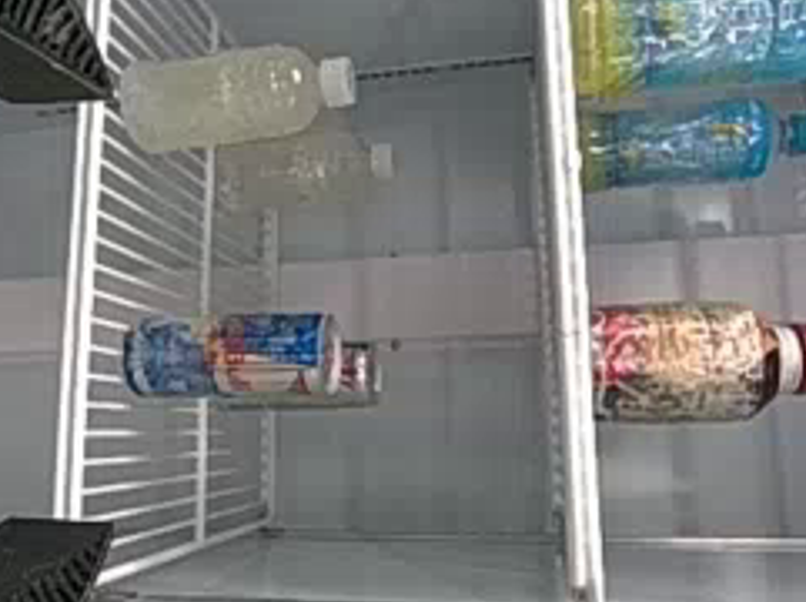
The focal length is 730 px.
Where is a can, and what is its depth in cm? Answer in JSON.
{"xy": [272, 352], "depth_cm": 44.5}
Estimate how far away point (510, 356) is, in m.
0.723
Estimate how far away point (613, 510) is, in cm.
67.7
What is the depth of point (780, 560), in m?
0.553
